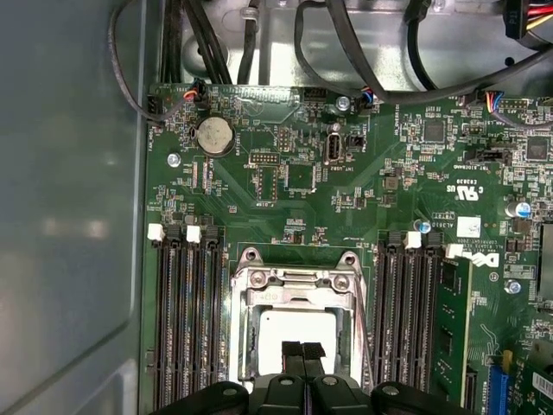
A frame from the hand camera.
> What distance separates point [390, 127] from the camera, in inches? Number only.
8
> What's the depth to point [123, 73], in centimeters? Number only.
17
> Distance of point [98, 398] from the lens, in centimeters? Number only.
17
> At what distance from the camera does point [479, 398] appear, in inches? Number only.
8
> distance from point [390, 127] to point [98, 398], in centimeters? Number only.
21
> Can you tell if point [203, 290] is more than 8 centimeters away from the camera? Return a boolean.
true
